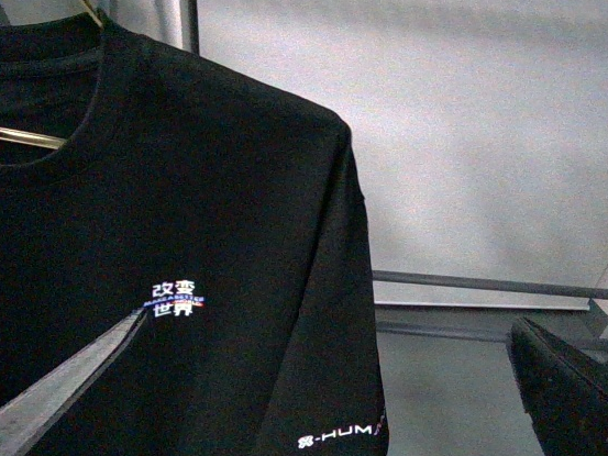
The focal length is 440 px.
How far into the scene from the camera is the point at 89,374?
2.88 inches

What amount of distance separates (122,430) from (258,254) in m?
0.242

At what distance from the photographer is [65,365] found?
74 mm

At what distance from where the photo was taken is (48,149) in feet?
0.897

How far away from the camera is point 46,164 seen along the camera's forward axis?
0.841 feet

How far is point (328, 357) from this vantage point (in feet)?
1.127

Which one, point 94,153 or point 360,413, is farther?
point 360,413

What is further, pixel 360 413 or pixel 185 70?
pixel 360 413

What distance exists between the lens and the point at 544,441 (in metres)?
0.089

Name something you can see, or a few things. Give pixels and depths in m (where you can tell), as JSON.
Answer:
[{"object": "wire coat hanger", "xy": [12, 138]}, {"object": "T-shirt", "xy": [209, 197], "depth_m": 0.296}]

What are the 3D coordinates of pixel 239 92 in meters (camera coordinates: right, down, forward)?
(-0.040, -0.083, 0.273)

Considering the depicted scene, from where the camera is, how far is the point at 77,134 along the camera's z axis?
0.254m

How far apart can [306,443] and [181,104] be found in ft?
0.914

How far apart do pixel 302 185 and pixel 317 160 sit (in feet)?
0.062

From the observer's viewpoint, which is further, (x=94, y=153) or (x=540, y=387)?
(x=94, y=153)

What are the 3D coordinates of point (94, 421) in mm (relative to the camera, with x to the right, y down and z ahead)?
(-37, 34, 74)

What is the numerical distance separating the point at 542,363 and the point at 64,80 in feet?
0.947

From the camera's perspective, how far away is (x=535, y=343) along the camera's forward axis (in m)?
0.092
